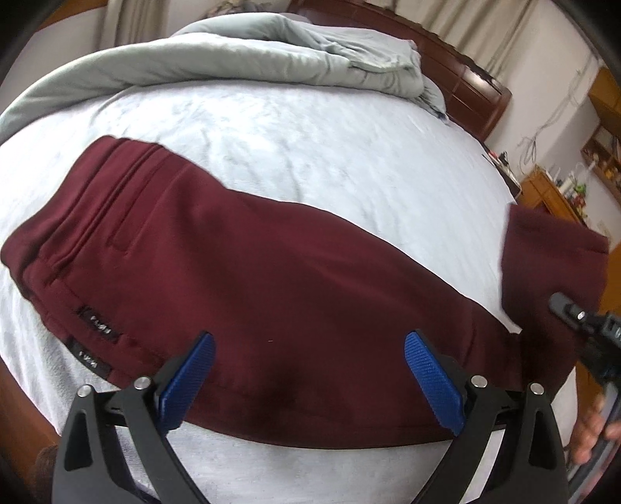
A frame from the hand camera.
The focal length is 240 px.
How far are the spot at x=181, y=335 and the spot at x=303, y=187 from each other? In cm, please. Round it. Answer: 23 centimetres
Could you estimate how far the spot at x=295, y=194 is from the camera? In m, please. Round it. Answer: 0.28 metres
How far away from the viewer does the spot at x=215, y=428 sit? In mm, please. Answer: 112 millimetres
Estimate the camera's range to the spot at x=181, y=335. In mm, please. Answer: 131 millimetres
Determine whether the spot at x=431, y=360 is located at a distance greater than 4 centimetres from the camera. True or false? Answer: true
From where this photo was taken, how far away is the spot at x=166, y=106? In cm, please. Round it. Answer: 31 centimetres
